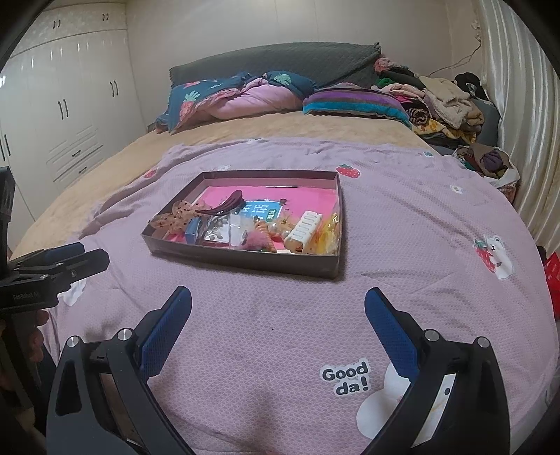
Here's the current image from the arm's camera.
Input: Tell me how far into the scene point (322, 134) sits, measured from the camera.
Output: Roughly 73.8 centimetres from the viewpoint.
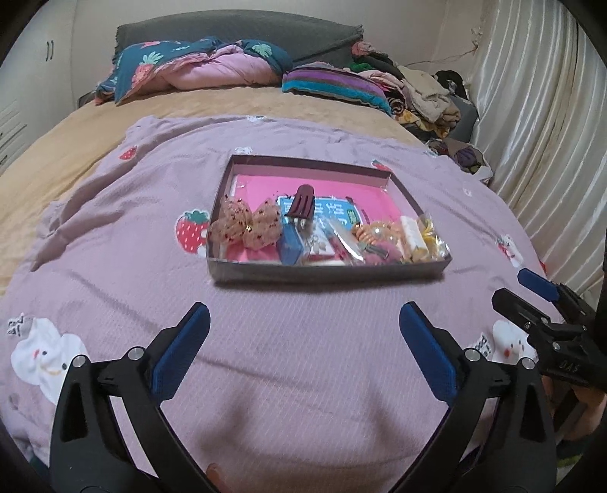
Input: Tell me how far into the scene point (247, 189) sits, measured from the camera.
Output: Roughly 35.3 centimetres from the viewpoint.
